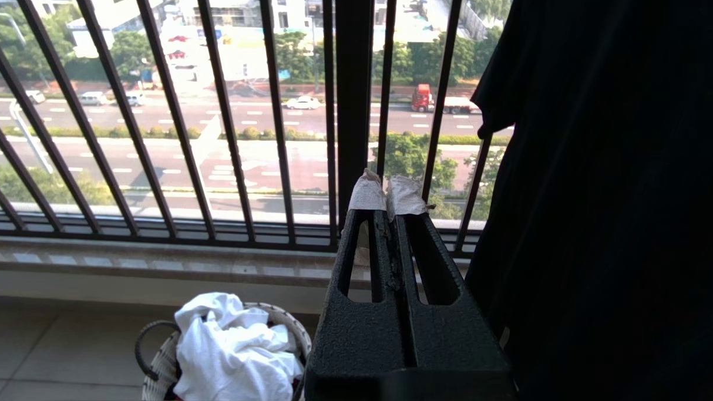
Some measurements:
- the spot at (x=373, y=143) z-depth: 1038 millimetres
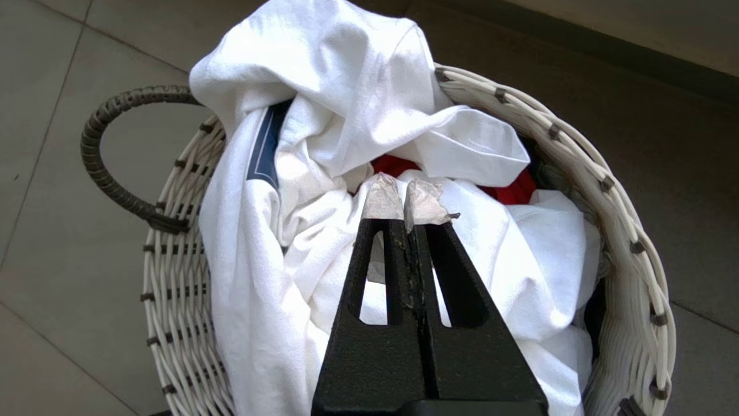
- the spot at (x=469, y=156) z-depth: 273 millimetres
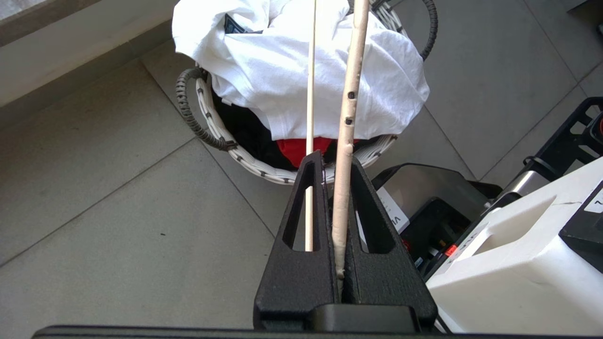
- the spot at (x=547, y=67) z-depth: 1116 millimetres
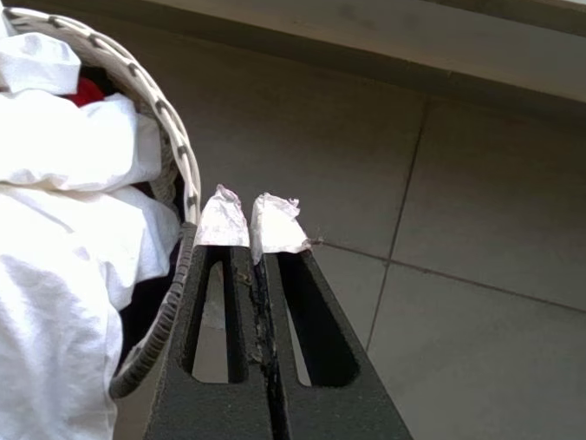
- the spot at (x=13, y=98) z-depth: 425 millimetres
